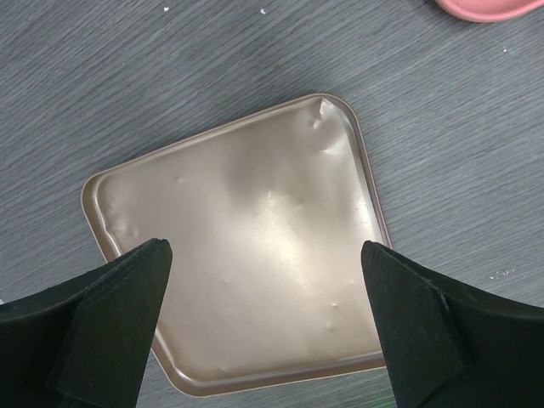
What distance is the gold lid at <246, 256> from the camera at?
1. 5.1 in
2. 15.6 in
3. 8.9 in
3. 8.9 in
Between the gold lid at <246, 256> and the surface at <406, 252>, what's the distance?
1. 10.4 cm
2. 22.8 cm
1. 10.4 cm
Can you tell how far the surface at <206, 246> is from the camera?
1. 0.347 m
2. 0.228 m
2. 0.228 m
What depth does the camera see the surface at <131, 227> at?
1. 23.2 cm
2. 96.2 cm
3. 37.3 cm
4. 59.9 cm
1. 23.2 cm
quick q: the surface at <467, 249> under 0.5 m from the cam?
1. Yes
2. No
1. Yes
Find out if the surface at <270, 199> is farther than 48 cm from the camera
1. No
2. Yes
1. No
